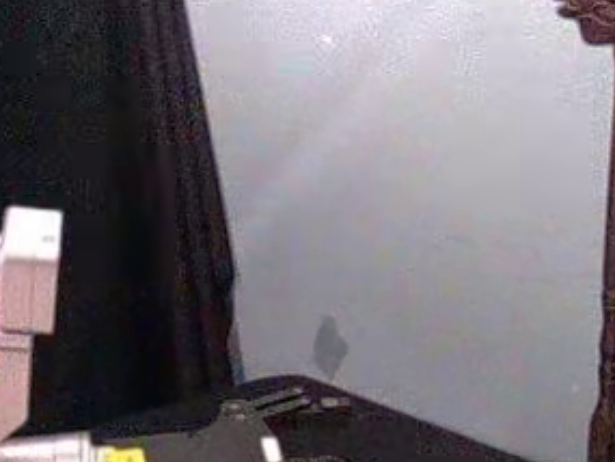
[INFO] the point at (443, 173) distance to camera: 0.757 m
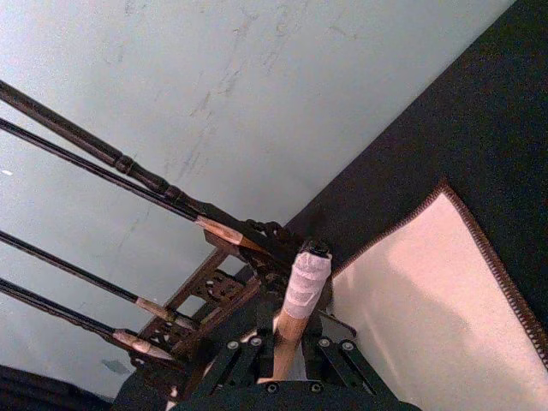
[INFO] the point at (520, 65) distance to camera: 0.250 m
